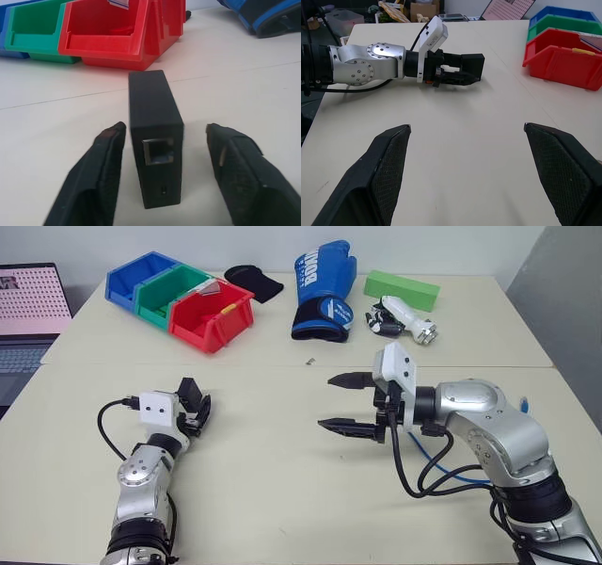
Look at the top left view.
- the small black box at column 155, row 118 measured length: 76 millimeters
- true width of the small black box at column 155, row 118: 21 millimeters
